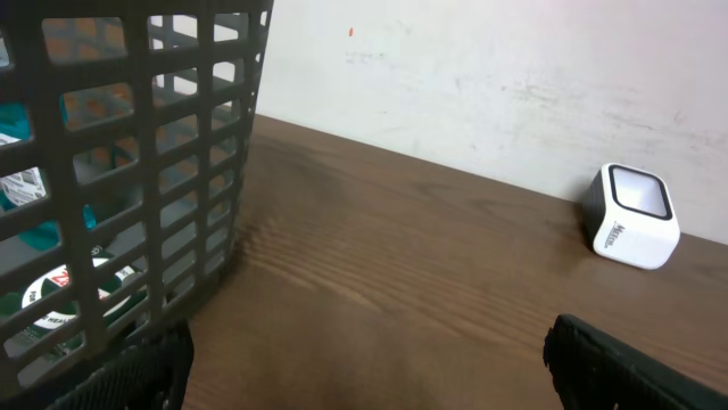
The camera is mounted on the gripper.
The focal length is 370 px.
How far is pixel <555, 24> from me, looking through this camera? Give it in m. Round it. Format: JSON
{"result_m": 0.49}

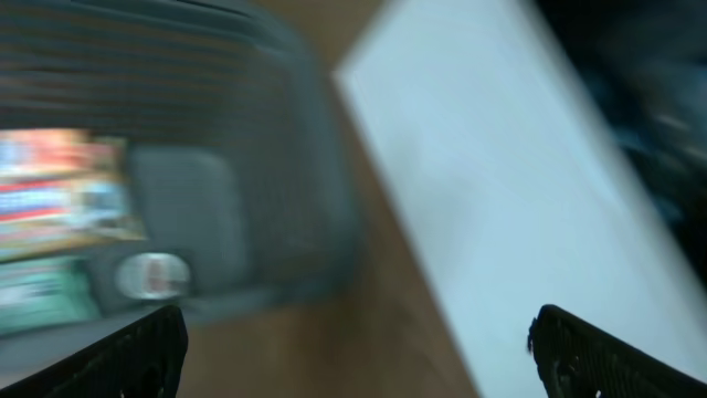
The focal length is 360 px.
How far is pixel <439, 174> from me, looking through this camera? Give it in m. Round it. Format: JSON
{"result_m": 0.66}

